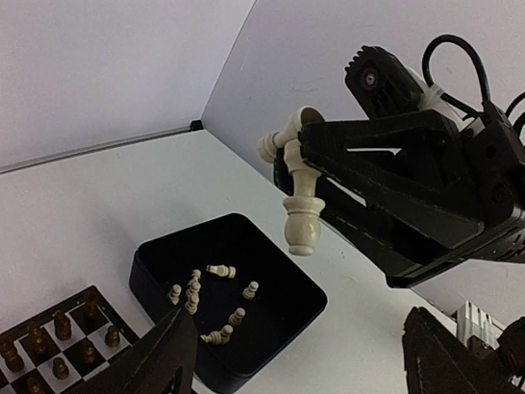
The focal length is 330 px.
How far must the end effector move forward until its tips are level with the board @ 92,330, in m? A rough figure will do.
around 0.09 meters
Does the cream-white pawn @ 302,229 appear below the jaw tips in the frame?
no
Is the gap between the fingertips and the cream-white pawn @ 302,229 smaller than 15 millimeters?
no
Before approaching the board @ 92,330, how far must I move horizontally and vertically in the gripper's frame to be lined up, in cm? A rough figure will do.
left 20 centimeters, down 17 centimeters
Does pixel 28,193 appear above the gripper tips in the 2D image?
yes
